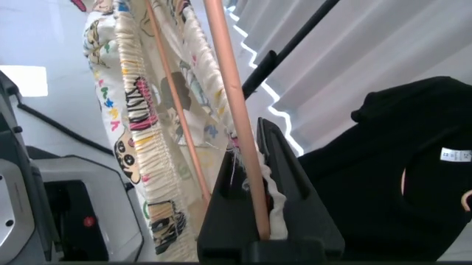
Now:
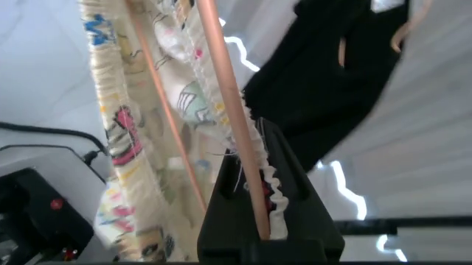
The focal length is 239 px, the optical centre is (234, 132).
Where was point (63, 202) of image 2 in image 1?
[95, 222]
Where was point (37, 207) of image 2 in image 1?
[73, 217]
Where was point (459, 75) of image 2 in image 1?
out of view
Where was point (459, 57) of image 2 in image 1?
out of view
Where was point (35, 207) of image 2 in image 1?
[71, 217]
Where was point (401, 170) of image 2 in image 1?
out of view
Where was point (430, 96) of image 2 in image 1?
out of view
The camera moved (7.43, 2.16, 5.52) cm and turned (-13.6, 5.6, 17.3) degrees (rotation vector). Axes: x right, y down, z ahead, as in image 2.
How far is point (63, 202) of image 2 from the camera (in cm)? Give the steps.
Match in image 1: (95, 222)
Lens distortion: small
With the camera's turn undone = (95, 222) rotated by (13.6, -5.6, -17.3) degrees = (100, 204)
Disparity in x = 100 - 63 = 37 px
Pixels from centre = 100 - 234 = -134 px
Depth = (focal length * move right - pixels from centre * move ahead) / disparity = (239 * 7.43 - (-134) * 5.52) / 37 = (1775.77 - (-739.68)) / 37 = 2515.45 / 37 = 68.0 cm
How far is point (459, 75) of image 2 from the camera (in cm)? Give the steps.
Match in image 1: out of view, so can't triangulate
Estimated depth ~ 79.4 cm
